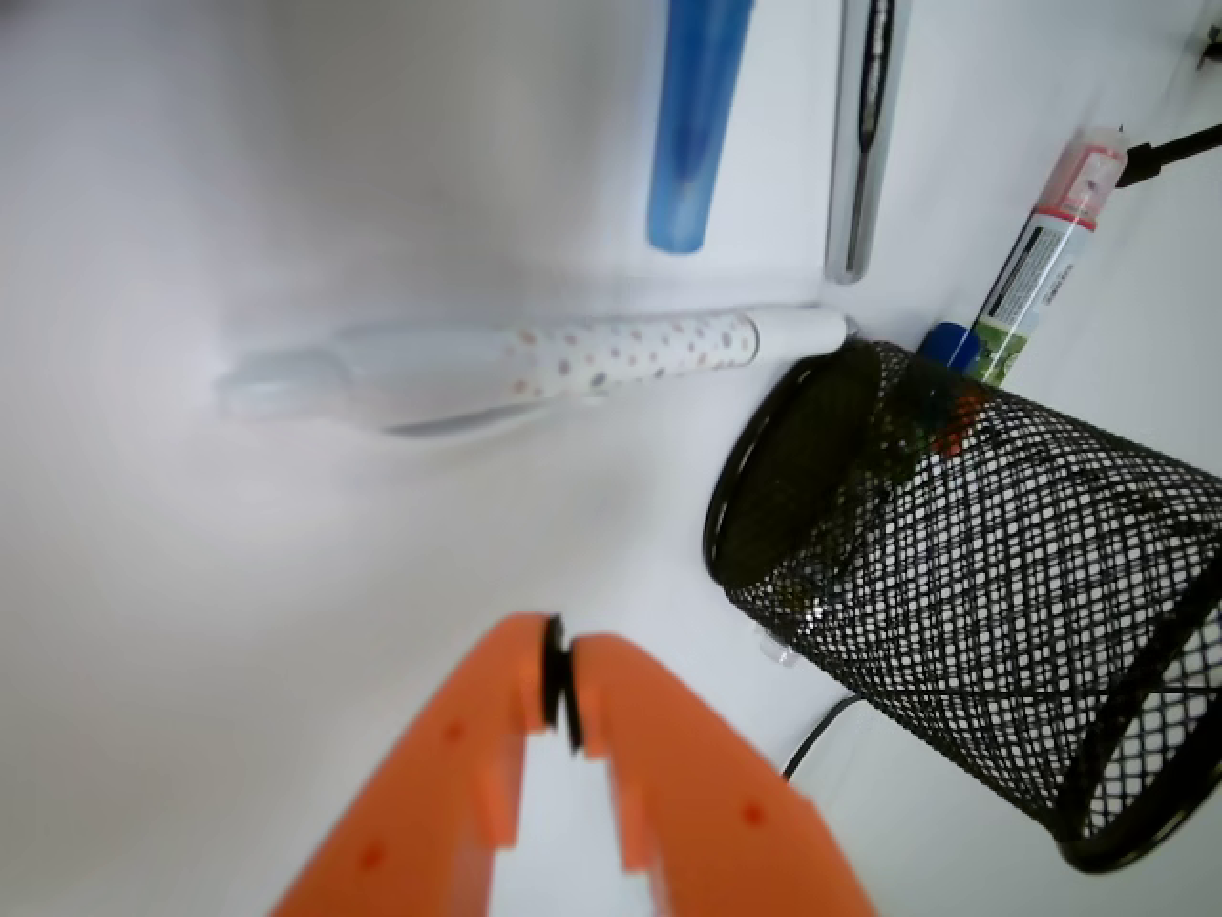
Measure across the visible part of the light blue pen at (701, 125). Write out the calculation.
True size ~ 1.0 cm
Endpoints: (658, 121), (726, 128)
Apparent size = sqrt((726 - 658)**2 + (128 - 121)**2) = 68 px
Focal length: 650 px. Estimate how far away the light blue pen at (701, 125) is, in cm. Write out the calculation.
Distance from the camera = focal length * true size / apparent size = 650 * 1.0 / 68 = 9.6 cm
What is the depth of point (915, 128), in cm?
15.2
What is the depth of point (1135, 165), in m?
0.294
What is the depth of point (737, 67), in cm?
9.6
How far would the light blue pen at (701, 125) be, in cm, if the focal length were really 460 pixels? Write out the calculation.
Distance from the camera = focal length * true size / apparent size = 460 * 1.0 / 68 = 6.8 cm
